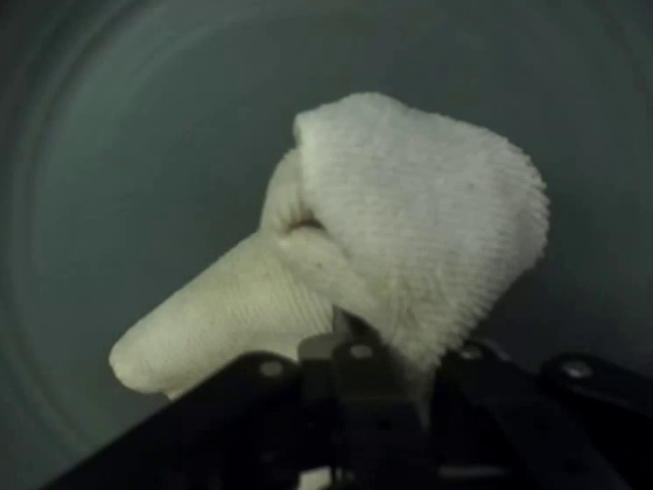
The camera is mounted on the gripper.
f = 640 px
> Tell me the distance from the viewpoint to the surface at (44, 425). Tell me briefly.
Around 21.7cm.
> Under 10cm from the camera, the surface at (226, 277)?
no
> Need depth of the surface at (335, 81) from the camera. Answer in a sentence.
The camera is 20.4cm from the surface at (335, 81).
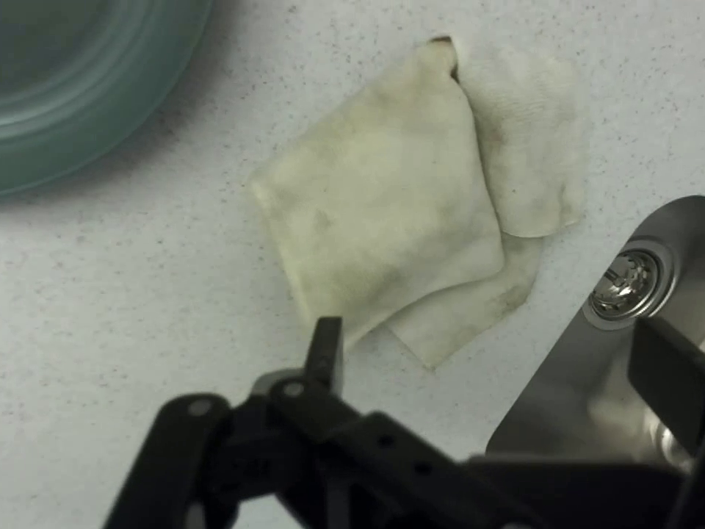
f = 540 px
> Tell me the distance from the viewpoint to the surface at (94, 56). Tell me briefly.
Around 24.6cm.
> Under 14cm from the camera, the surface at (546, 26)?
no
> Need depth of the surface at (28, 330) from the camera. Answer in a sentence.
The camera is 31.0cm from the surface at (28, 330).
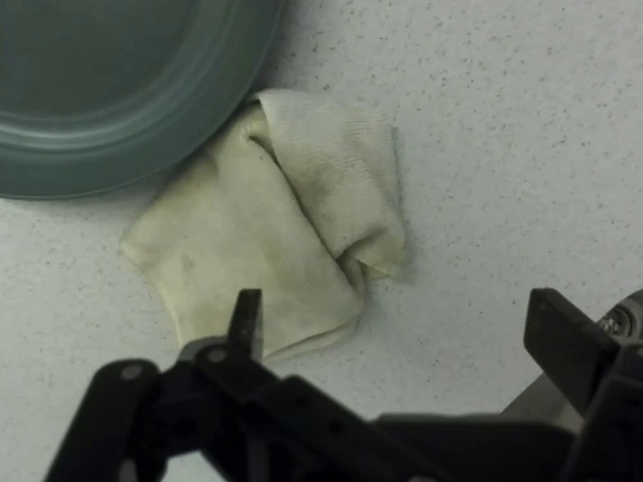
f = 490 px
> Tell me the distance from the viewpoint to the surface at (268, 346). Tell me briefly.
Around 34.1cm.
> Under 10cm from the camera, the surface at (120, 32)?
no
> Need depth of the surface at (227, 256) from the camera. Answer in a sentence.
The camera is 30.6cm from the surface at (227, 256).
